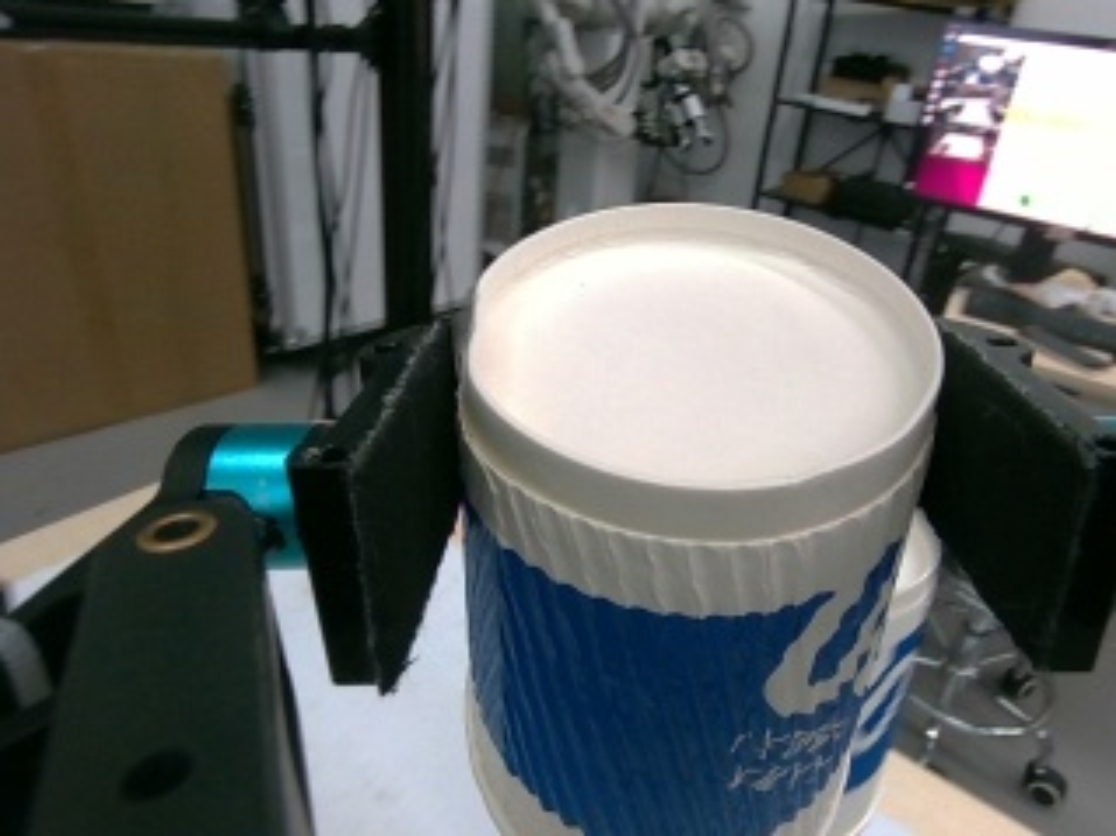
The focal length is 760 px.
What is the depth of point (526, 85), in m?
3.112
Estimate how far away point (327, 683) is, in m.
0.569
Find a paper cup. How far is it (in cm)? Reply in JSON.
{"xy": [701, 355], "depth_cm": 9.2}
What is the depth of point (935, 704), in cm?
145.5
